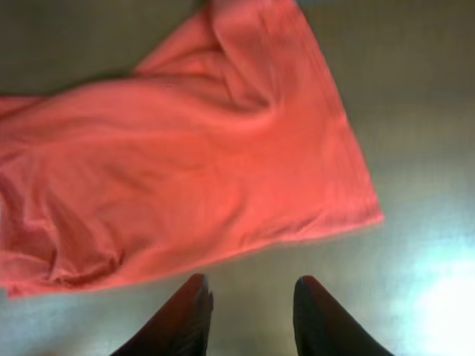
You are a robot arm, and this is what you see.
Aligning the TCP with the cloth at pixel (105, 185) requires a shift to the left.
